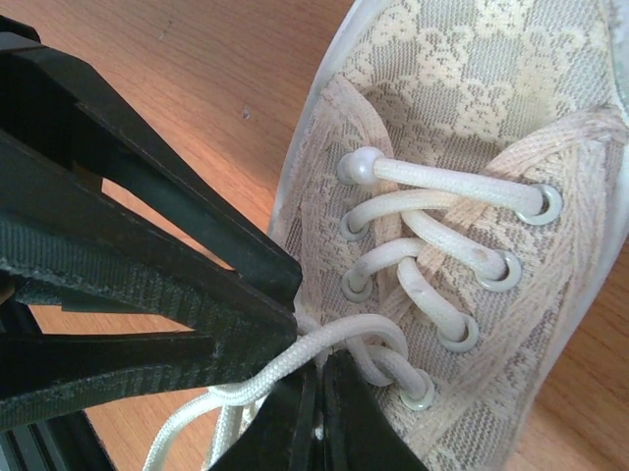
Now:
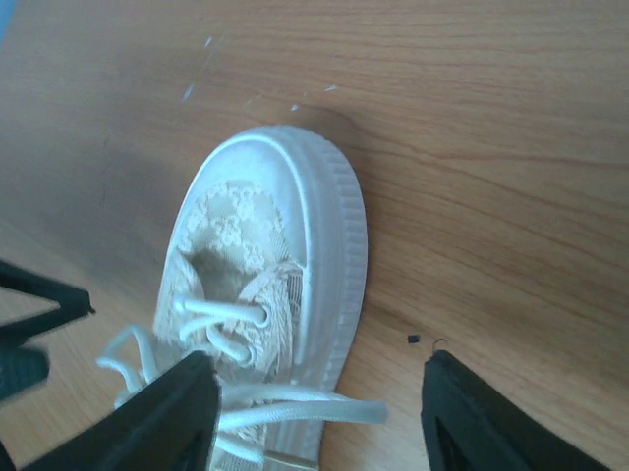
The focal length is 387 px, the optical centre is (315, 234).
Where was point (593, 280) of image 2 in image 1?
out of view
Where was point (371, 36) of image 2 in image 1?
out of view
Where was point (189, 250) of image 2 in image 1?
[364, 80]
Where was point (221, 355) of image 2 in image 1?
[443, 262]
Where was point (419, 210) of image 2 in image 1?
out of view
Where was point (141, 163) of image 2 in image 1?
out of view
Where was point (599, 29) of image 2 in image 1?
out of view
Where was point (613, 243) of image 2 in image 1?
out of view
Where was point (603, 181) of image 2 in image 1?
out of view
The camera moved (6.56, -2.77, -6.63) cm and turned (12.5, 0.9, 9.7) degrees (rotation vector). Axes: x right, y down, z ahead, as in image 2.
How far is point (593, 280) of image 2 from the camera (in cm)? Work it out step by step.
In image 1: out of view, so can't triangulate
Depth by eye: about 13.7 cm
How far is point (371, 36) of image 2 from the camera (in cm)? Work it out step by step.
In image 1: out of view, so can't triangulate
Depth by eye: about 20.5 cm
